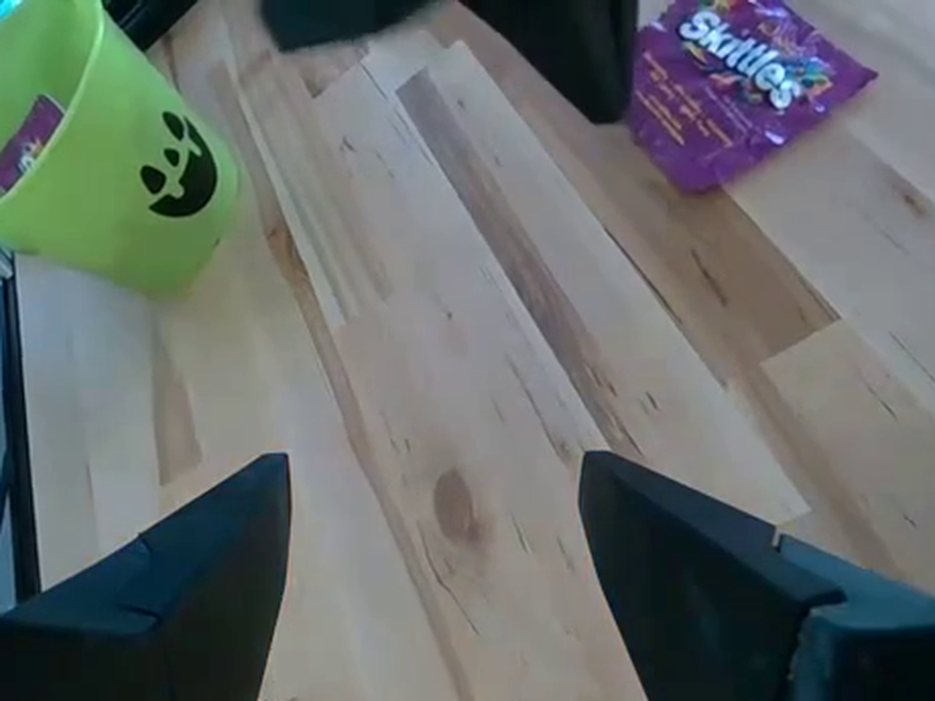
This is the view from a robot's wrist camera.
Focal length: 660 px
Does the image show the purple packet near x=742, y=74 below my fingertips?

No

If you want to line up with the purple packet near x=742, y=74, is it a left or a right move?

Right

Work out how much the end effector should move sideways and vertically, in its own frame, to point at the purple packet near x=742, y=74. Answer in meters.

Right by 0.130 m and up by 0.074 m

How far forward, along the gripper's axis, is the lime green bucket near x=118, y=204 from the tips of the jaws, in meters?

0.247 m

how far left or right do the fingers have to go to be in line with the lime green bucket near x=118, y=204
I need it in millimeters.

Left by 148 mm

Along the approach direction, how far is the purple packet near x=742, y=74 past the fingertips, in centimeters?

18.8 cm

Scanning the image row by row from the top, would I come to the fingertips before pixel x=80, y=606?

Yes

